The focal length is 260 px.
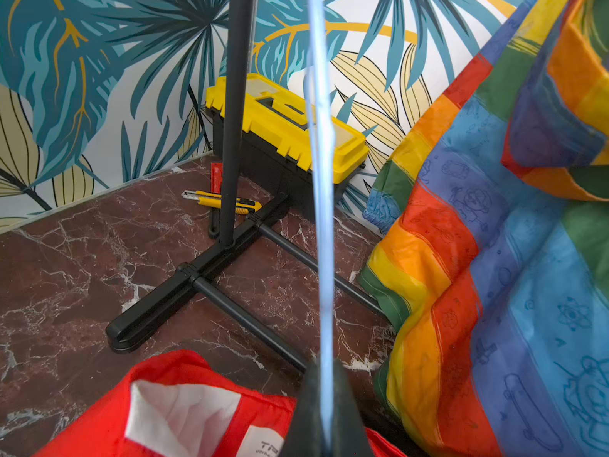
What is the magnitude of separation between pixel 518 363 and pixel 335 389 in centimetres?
18.7

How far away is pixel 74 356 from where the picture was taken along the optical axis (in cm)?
34.5

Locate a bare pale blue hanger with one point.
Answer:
[320,164]

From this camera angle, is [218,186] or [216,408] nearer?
[216,408]

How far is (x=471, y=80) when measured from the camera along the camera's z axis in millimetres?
308

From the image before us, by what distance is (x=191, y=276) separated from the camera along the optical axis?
410 mm

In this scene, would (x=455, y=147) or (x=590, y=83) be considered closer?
(x=590, y=83)

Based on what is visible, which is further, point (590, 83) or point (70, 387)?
point (70, 387)

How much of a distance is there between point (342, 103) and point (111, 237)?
52.5 cm

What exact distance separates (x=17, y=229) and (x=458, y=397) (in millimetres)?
632

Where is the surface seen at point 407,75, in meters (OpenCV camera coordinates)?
(0.211, -0.289, 0.507)

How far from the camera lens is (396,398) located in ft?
1.060

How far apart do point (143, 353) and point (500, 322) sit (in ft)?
1.358

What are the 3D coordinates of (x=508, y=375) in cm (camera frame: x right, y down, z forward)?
(15.3, 10.2, 18.5)

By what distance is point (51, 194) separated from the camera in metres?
0.513

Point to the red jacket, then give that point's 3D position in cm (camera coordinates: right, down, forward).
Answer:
(183, 409), at (-7.5, 10.6, 17.1)

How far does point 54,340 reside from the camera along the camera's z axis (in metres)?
0.352

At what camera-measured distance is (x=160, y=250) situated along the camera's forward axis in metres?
0.472

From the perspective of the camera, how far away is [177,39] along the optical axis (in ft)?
1.765
